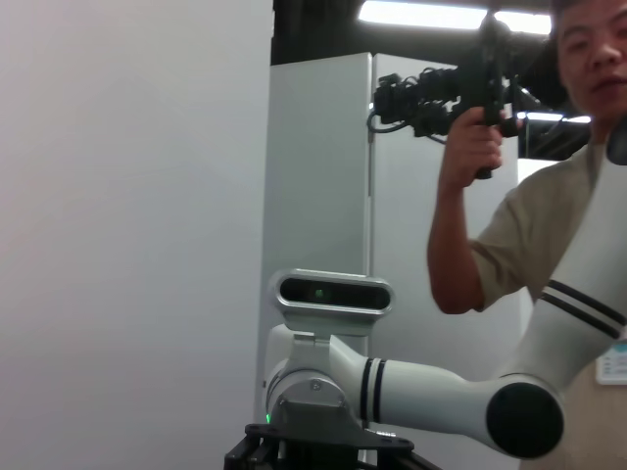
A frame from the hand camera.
1. What's the depth to point [116, 238]?
Approximately 30.9 inches.
2. What's the depth to point [76, 358]?
Approximately 29.2 inches.
3. What's the depth to point [63, 140]?
Approximately 31.9 inches.
4. What's the depth to point [299, 114]?
Approximately 58.4 inches.
5. What's the depth to point [390, 17]?
Approximately 174.6 inches.
6. What's the depth to point [131, 180]?
Approximately 31.8 inches.
7. Where along the depth axis is point [269, 146], counting from the camera?
Approximately 58.4 inches.
